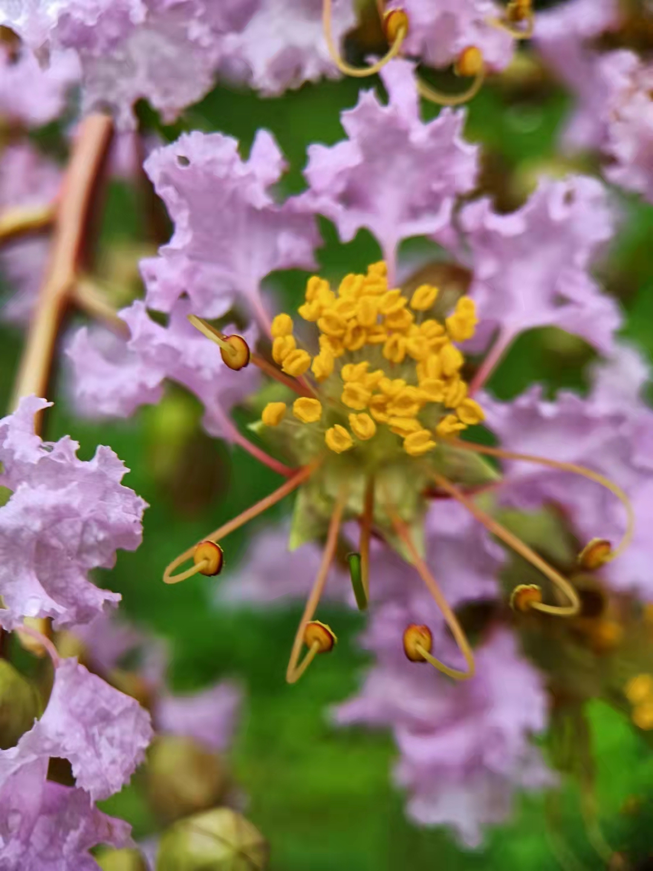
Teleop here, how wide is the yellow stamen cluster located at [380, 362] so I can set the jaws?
1.2 centimeters
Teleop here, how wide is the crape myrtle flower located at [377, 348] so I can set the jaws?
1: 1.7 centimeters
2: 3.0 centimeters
2
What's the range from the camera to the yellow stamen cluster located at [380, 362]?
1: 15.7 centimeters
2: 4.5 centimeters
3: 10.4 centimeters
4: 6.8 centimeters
3
